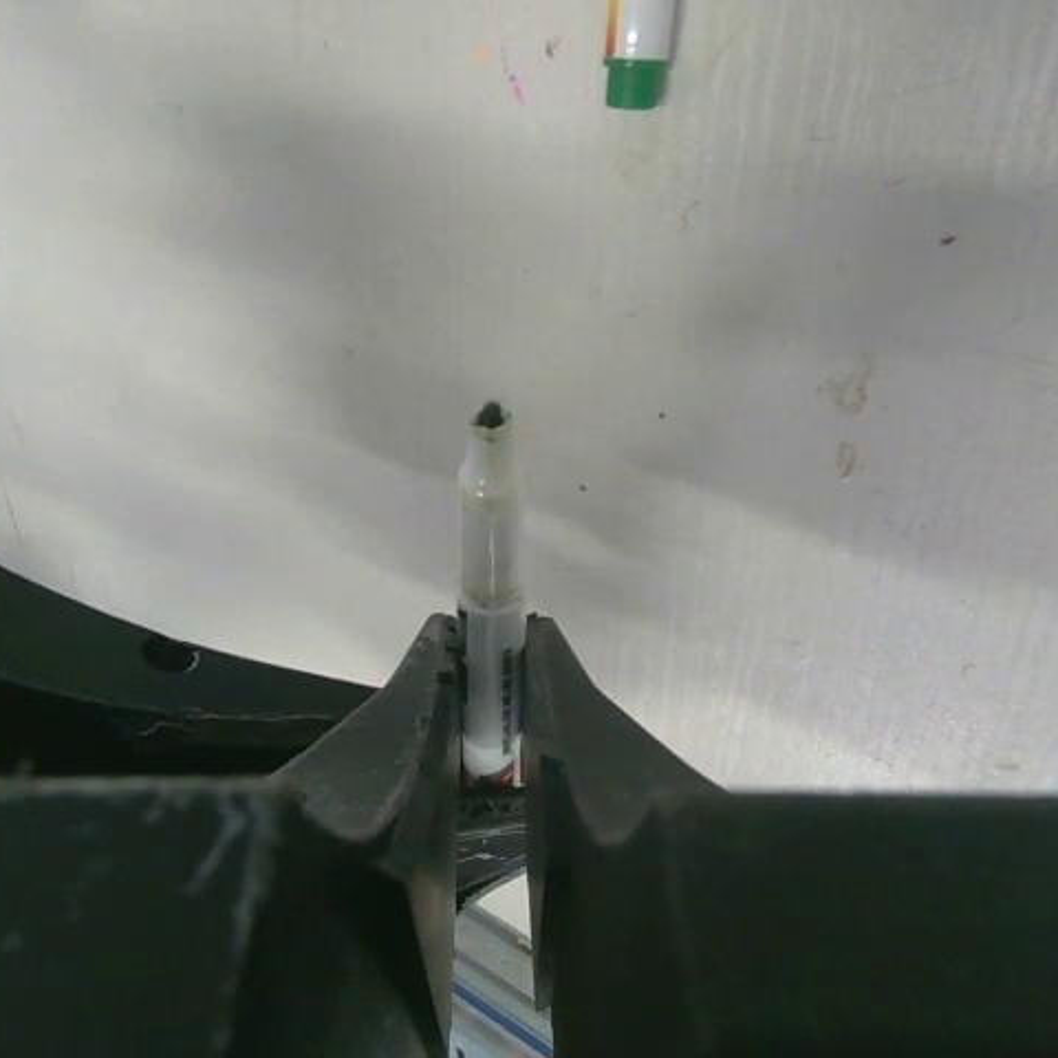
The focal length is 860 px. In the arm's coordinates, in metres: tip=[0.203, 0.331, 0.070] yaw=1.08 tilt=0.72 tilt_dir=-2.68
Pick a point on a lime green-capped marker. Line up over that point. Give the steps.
Lime green-capped marker: pixel (640, 31)
Going straight down, the gripper lands at: (636, 525)
Gap right in the picture ≈ 0.000 m
Gap up in the picture ≈ 0.093 m
Picture right, in the arm's axes = (cos(yaw), sin(yaw)) = (cos(1.08), sin(1.08)) = (0.471, 0.882)
Picture up, in the arm's axes = (-sin(yaw), cos(yaw)) = (-0.882, 0.471)
Move = gap right × picture right + gap up × picture up = 0.000 × (0.471, 0.882) + 0.093 × (-0.882, 0.471) = (-0.082, 0.044) m
Goal = tip + move = (0.203, 0.331) + (-0.082, 0.044) = (0.121, 0.375) m
Length of the move = √((-0.082)² + 0.044²) = 0.093 m
Already lined up (within 0.02 m)? 0.093 ≥ 0.02, so no
